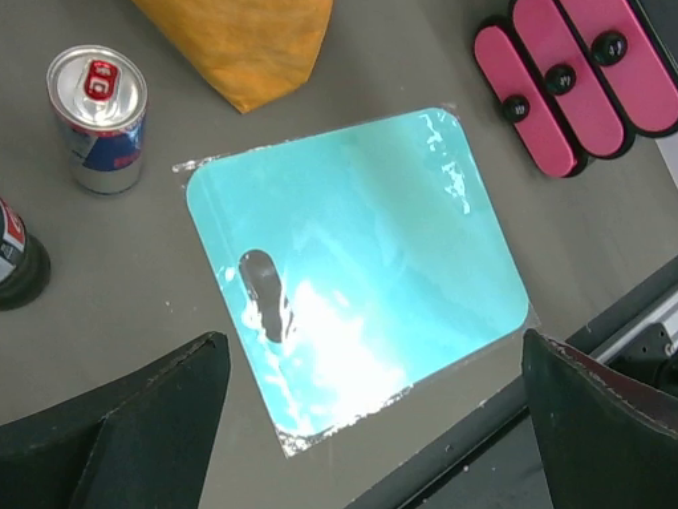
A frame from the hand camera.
What's the distance to the spot at pixel (x=132, y=291) from the camera position? A rough figure will do.
42 centimeters.
Please report the distance between the lens and the spot at pixel (x=390, y=83). A rough figure will do.
54 centimeters.
Measure the spot at pixel (x=451, y=174) to the spot at pixel (x=203, y=77), straight line. A rough figure will do.
26 centimeters.
Can you tell if the spot at pixel (x=51, y=184) is closer to the camera than the spot at pixel (x=492, y=181)? Write 1 for yes and 0 for no.
1
In the actual world, the spot at pixel (x=390, y=83) is how far from the spot at pixel (x=132, y=291)? A rough figure will do.
33 centimeters.
How far away does the spot at pixel (x=203, y=77) sit from the point where this was shot? A rough figure will do.
45 centimeters.
As seen in the photo, which lies farther from the camera: the spot at pixel (x=451, y=174) or the spot at pixel (x=170, y=473)?
The spot at pixel (x=451, y=174).
